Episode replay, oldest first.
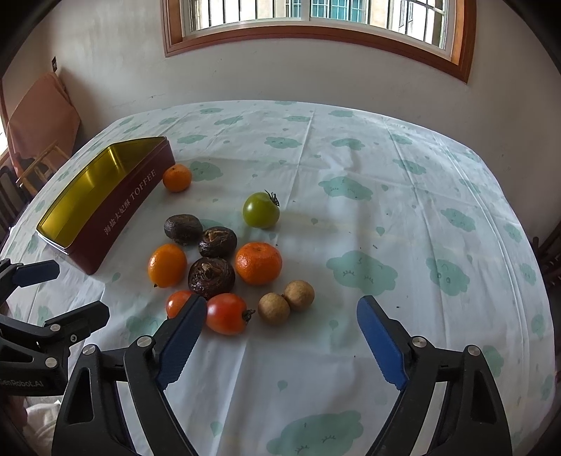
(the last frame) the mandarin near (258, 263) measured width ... 3.9 cm.
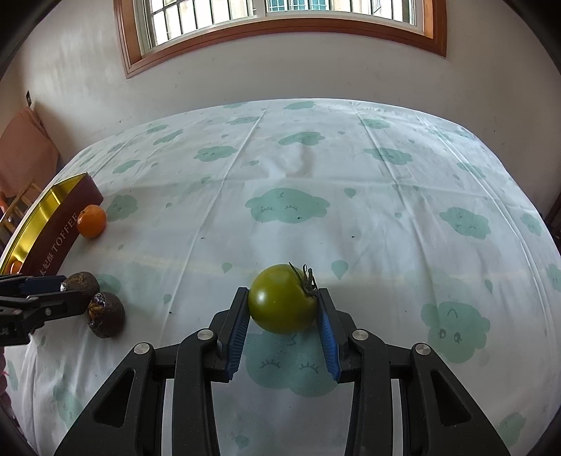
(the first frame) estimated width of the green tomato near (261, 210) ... 3.7 cm.
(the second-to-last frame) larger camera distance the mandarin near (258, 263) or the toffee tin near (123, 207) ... The toffee tin.
